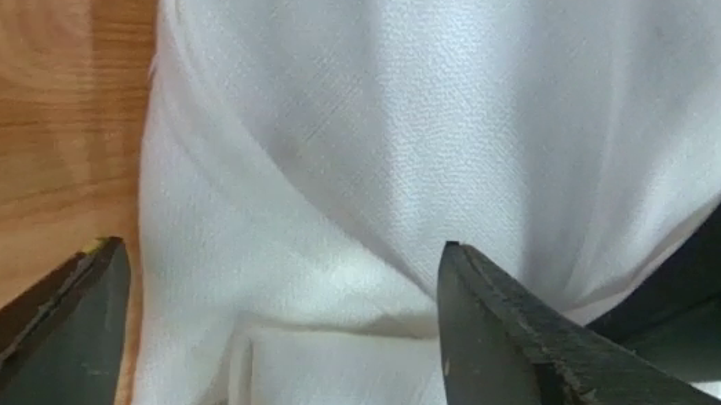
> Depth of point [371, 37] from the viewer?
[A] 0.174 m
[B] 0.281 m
A
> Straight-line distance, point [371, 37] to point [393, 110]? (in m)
0.016 m
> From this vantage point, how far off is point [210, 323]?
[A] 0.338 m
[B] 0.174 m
B
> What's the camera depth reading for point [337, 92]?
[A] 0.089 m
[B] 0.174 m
B
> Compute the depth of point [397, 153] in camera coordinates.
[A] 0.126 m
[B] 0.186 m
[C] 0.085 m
B
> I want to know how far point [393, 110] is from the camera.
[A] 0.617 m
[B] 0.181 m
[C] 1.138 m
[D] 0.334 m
B
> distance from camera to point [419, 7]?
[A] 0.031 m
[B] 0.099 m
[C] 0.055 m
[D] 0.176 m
D
